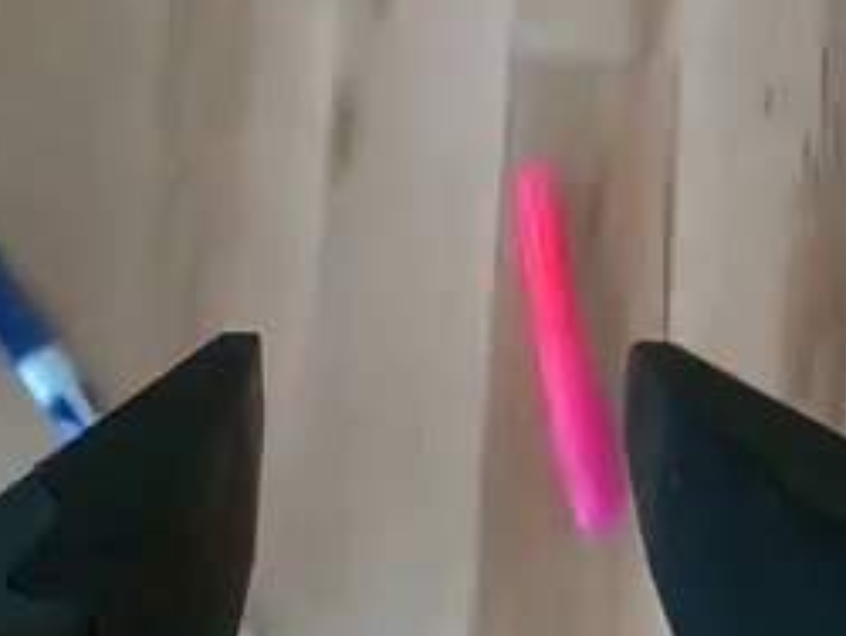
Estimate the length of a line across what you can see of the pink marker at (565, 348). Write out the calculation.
Real size: about 9.1 cm
Edges: (529, 165), (603, 537)
Size in the image = sqrt((603 - 529)^2 + (537 - 165)^2) = 379 px
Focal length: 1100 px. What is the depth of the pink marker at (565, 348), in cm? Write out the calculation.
Depth = focal length * real size / size in the image = 1100 * 9.1 / 379 = 26.4 cm
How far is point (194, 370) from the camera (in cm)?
9.5
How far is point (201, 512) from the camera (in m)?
0.08
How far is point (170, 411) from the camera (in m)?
0.09
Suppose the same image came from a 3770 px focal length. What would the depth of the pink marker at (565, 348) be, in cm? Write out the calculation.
Depth = focal length * real size / size in the image = 3770 * 9.1 / 379 = 90.5 cm
